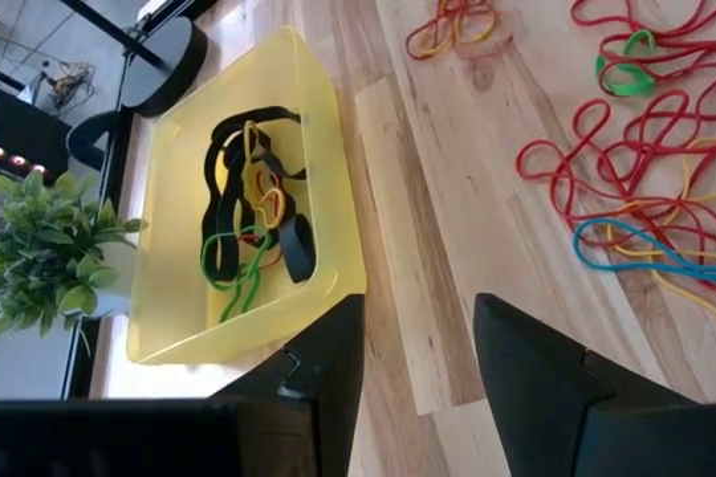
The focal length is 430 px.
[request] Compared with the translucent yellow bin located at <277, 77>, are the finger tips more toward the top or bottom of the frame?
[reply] Bottom.
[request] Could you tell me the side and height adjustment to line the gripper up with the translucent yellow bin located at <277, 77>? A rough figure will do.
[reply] Left: 0.12 metres / up: 0.06 metres.
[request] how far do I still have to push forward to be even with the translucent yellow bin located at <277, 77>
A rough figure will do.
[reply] About 0.34 metres.
